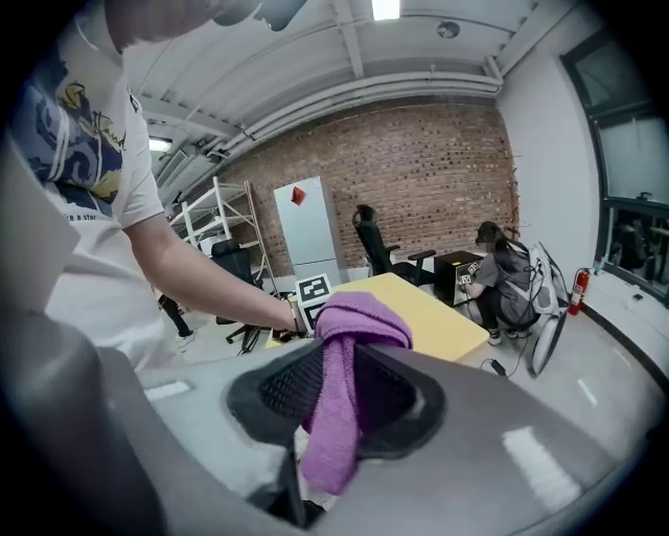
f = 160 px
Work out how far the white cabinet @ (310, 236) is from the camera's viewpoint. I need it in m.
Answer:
Somewhere near 1.525 m.
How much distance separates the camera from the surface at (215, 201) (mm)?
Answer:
Approximately 1998 mm.
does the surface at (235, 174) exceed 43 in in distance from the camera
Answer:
yep
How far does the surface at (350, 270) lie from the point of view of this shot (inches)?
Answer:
About 85.2 in from the camera.
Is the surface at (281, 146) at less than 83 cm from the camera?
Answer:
nope
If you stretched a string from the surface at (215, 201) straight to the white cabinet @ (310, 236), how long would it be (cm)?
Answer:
Around 183.2 cm, point to point.
